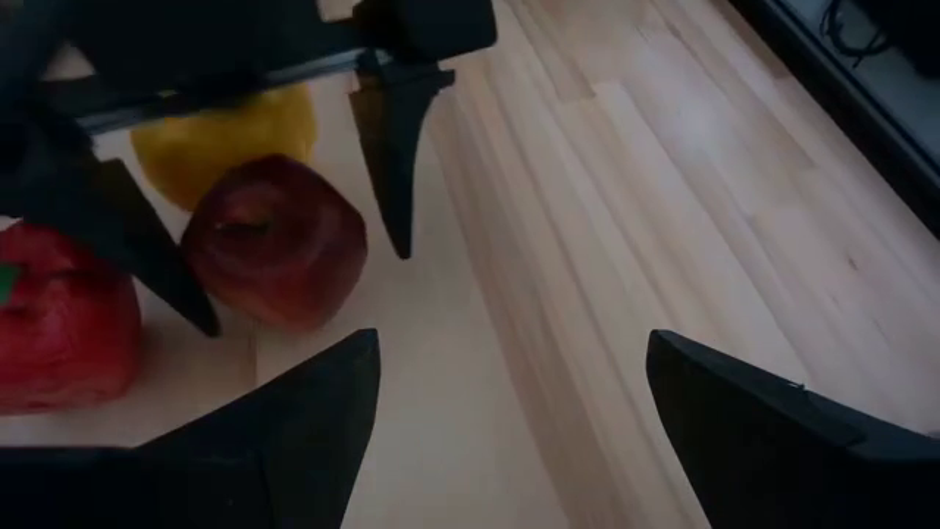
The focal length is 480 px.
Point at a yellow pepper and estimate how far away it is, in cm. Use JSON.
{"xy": [191, 147], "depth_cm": 17.8}
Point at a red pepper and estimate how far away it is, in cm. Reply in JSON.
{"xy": [69, 310], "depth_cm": 15.3}
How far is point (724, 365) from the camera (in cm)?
8.7
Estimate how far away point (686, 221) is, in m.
0.274
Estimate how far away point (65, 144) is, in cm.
14.0
